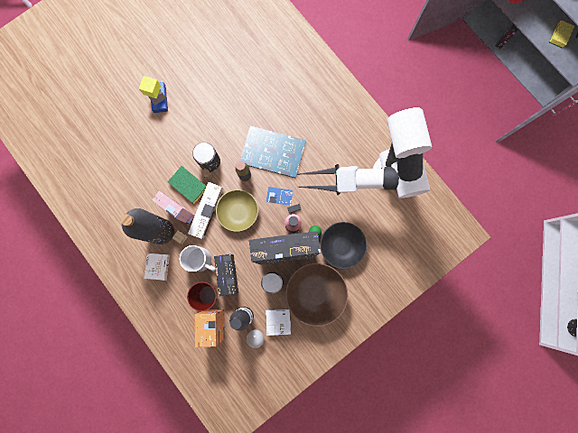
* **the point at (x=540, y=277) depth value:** 2.14 meters
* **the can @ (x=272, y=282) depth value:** 1.30 meters
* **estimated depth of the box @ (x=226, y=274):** 1.35 meters
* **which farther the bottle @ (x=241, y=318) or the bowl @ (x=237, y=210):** the bowl
